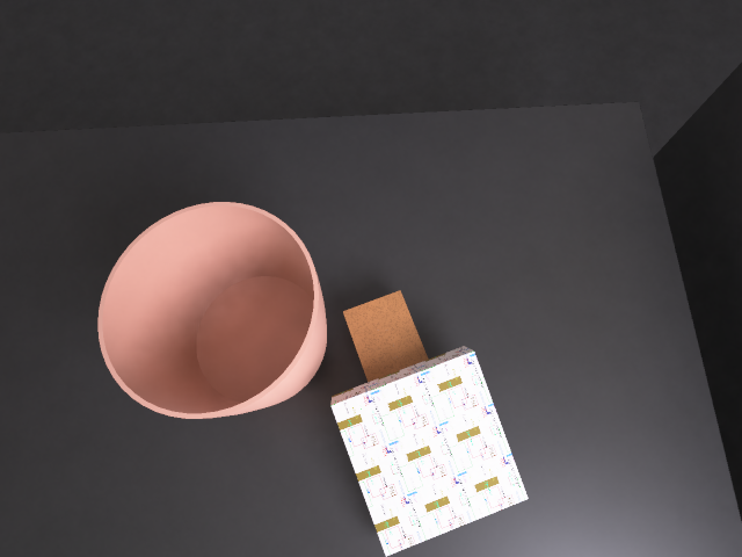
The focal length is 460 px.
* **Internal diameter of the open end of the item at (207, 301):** 9 in
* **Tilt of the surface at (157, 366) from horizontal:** 84°
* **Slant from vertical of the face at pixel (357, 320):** 90°
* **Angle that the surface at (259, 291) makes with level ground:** 0°
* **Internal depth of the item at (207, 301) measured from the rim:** 7 in
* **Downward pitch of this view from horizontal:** 71°
